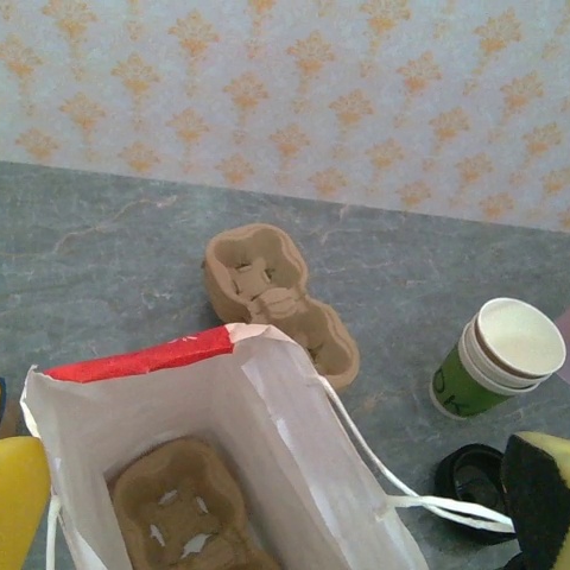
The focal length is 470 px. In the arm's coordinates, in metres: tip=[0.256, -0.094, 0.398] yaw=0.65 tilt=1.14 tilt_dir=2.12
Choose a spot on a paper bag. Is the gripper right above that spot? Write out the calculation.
Paper bag: pixel (290, 410)
Where the gripper would land: below the image
Error right in the image ≈ 0.044 m
Error up in the image ≈ 0.083 m
Image right, in the arm's axes = (cos(yaw), sin(yaw)) = (cos(0.65), sin(0.65)) = (0.796, 0.605)
Image up, in the arm's axes = (-sin(yaw), cos(yaw)) = (-0.605, 0.796)
Move = error right · image right + error up · image up = 0.044 · (0.796, 0.605) + 0.083 · (-0.605, 0.796) = (-0.015, 0.093) m
Goal = tip + move = (0.256, -0.094) + (-0.015, 0.093) = (0.241, -0.001) m
Distance to move = √((-0.015)² + 0.093²) = 0.094 m
Lined up (within 0.02 m)? 0.094 ≥ 0.02, so no
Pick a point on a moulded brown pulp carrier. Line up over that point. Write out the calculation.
Moulded brown pulp carrier: pixel (184, 505)
Where the gripper would land: below the image
Error right in the image ≈ -0.003 m
Error up in the image ≈ 0.082 m
Image right, in the arm's axes = (cos(yaw), sin(yaw)) = (cos(0.65), sin(0.65)) = (0.796, 0.605)
Image up, in the arm's axes = (-sin(yaw), cos(yaw)) = (-0.605, 0.796)
Move = error right · image right + error up · image up = -0.003 · (0.796, 0.605) + 0.082 · (-0.605, 0.796) = (-0.052, 0.063) m
Goal = tip + move = (0.256, -0.094) + (-0.052, 0.063) = (0.204, -0.031) m
Distance to move = √((-0.052)² + 0.063²) = 0.082 m
Lined up before moving (within 0.02 m)? 0.082 ≥ 0.02, so no
